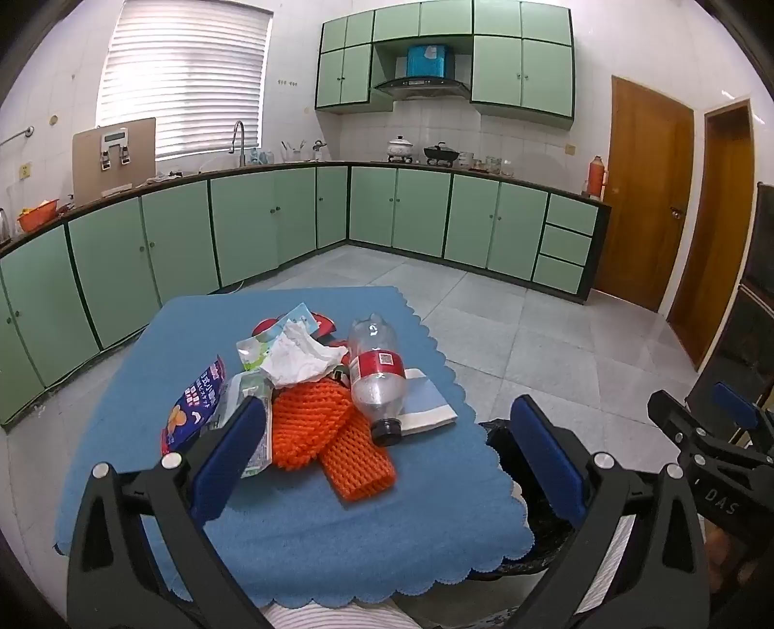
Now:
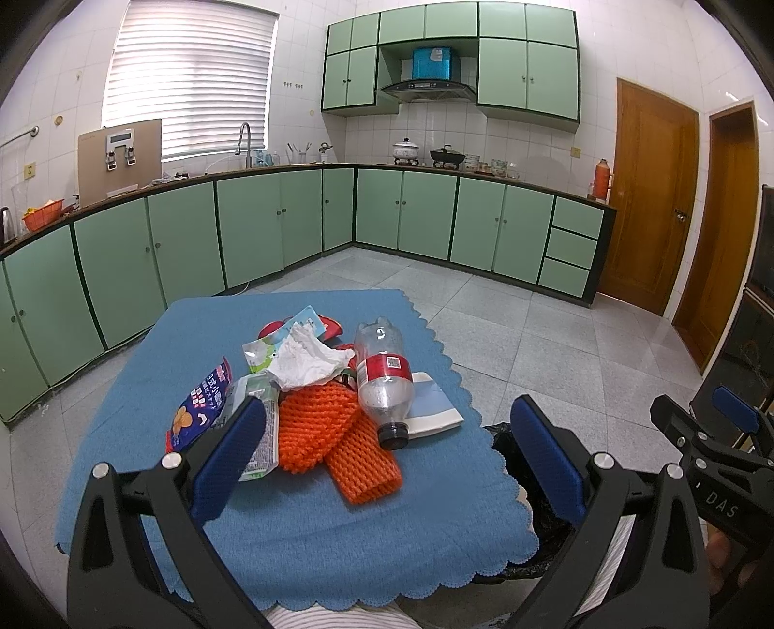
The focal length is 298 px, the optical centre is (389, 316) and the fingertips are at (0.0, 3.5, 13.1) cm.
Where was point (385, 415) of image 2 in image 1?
[378, 411]
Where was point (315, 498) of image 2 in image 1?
[310, 495]
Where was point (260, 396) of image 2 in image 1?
[255, 394]
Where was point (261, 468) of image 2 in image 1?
[255, 465]
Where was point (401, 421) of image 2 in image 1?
[394, 417]
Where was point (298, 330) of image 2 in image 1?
[291, 327]
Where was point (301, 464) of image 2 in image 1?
[295, 461]
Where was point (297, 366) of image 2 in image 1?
[291, 364]
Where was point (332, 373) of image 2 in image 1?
[325, 370]
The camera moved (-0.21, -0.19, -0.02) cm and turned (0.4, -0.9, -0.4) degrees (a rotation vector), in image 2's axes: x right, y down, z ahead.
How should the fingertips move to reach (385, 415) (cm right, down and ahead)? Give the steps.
In image 1: (378, 411)
Lens distortion: small
Corrected for the turn = (378, 411) rotated by (-0.4, 0.9, 0.4) degrees = (382, 413)
Parallax in x = 382 - 385 = -3 px, too small to triangulate
Depth by eye ≈ 28.0 cm
Right of the camera ≈ -0.5 cm
Down from the camera ≈ 9.6 cm
Offset = (right, down, depth) - fingertips = (-0.5, 9.6, 28.0) - (0.0, 3.5, 13.1) = (-0.5, 6.1, 14.9) cm
If I closed now, would that point be between the fingertips? no
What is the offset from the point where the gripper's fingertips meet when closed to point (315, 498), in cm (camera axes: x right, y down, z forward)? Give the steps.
In image 1: (310, 495)
Lens distortion: too large to triangulate
Depth by eye ≈ 24.1 cm
Right of the camera ≈ -7.2 cm
Down from the camera ≈ 17.5 cm
Offset = (right, down, depth) - fingertips = (-7.2, 17.5, 24.1) - (0.0, 3.5, 13.1) = (-7.2, 14.0, 11.0) cm
If I closed now, would that point be between the fingertips? no
